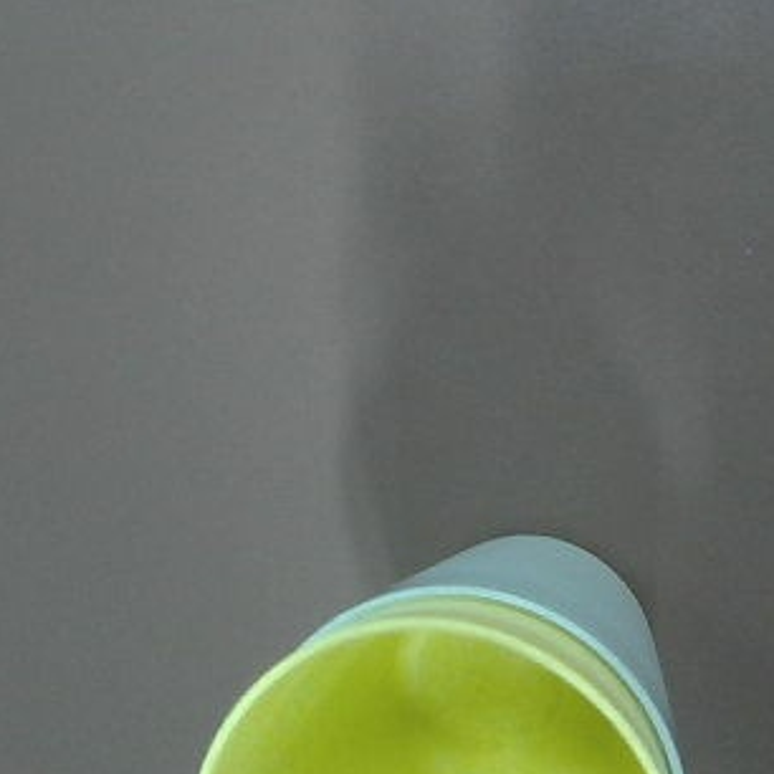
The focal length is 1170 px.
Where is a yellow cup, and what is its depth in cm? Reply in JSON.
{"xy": [433, 706], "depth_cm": 26.3}
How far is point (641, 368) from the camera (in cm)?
27.3
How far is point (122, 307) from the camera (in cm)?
29.6
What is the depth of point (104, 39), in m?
0.297
